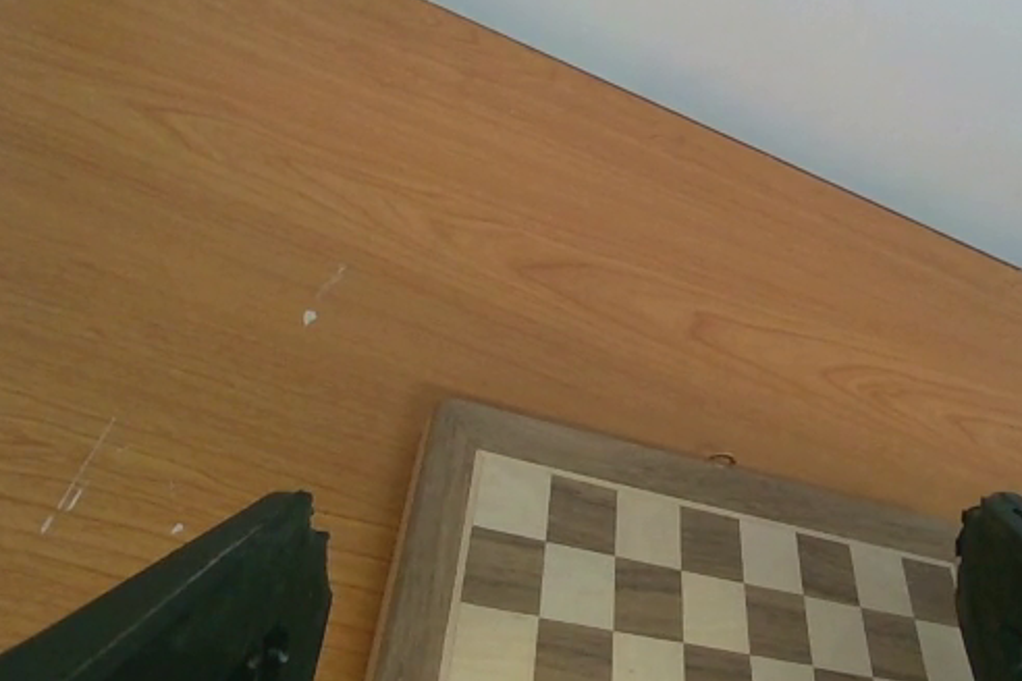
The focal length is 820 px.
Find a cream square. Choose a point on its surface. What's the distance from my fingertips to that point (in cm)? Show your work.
Where the fingertips would meet: at (644, 548), depth ≈ 9.5 cm
Cream square: at (495, 652), depth ≈ 28.9 cm
Forward = object depth - fingertip depth = 28.9 - 9.5 = 19.4 cm
Right of the fingertips ≈ -5.1 cm
Down from the fingertips ≈ 10.9 cm
Distance = √(forward² + right² + down²) = √(19.4² + (-5.1)² + 10.9²) = 22.8 cm
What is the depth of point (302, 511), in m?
0.090
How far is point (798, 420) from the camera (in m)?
0.464
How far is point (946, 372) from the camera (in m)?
0.551
